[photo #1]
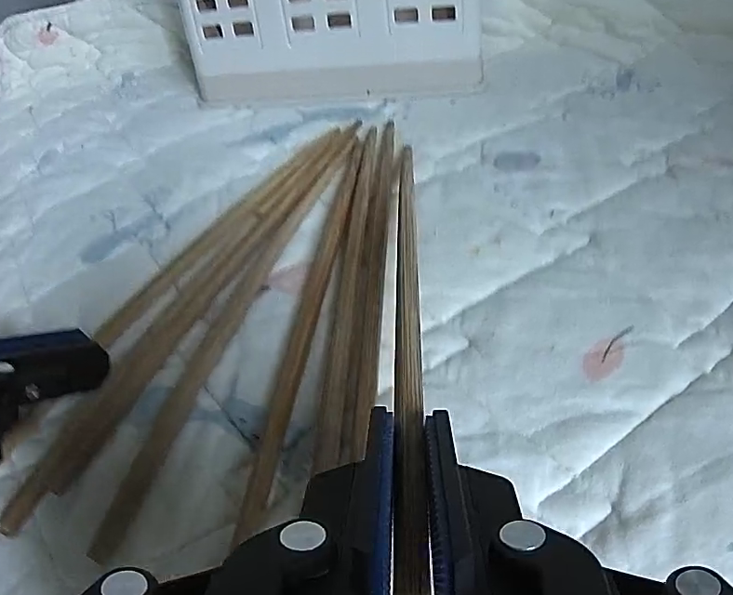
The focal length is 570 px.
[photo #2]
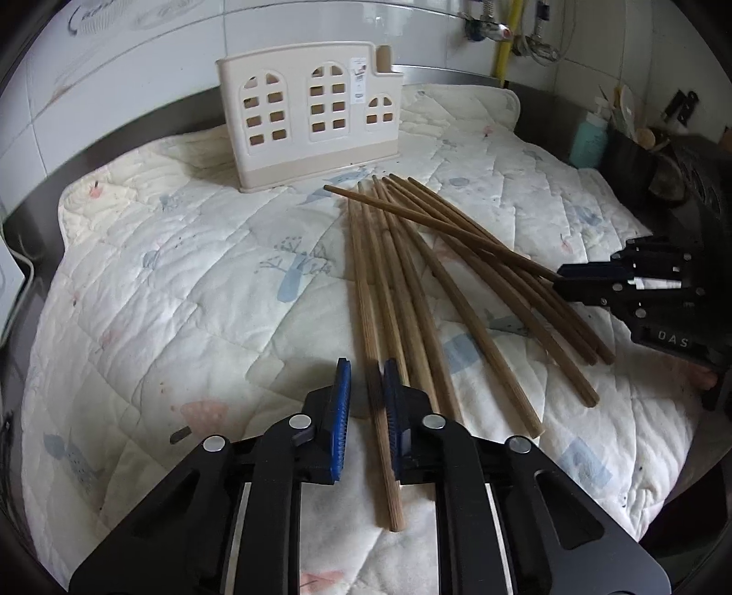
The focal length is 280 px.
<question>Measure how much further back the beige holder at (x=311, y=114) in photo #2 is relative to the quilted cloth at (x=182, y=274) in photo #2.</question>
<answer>It's 4.7 cm deeper.</answer>
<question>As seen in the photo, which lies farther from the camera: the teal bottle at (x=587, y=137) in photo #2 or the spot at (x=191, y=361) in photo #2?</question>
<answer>That would be the teal bottle at (x=587, y=137) in photo #2.</answer>
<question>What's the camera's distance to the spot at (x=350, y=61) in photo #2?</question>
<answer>The camera is 19.5 cm from the spot at (x=350, y=61) in photo #2.</answer>
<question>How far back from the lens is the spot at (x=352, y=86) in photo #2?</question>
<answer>21.7 cm, roughly.</answer>
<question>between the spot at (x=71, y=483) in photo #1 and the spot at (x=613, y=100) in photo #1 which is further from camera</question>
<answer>The spot at (x=613, y=100) in photo #1, I'd say.</answer>
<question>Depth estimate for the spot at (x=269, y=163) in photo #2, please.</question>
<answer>The camera is 24.0 cm from the spot at (x=269, y=163) in photo #2.</answer>
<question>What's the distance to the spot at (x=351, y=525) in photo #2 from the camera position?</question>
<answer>Close to 8.4 cm.</answer>
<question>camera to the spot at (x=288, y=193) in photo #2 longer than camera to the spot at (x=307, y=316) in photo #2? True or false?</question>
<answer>True</answer>
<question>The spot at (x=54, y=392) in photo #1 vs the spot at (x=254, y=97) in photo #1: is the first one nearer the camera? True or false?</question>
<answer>True</answer>
